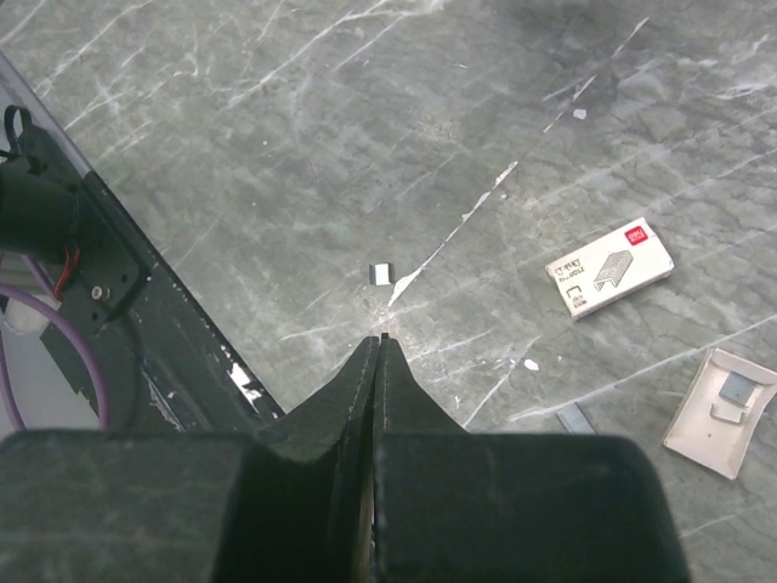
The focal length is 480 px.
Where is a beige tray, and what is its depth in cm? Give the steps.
Pixel: (710, 430)
Edges: (697, 462), (746, 361)
Size in the image = sqrt((746 - 697)**2 + (462 - 361)**2) = 112 px
Physical size ~ 5.1 cm
Distance = focal length * physical size / size in the image = 480 * 5.1 / 112 = 21.9 cm
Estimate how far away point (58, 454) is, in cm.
3.3
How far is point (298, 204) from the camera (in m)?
0.32
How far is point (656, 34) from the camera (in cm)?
25.6
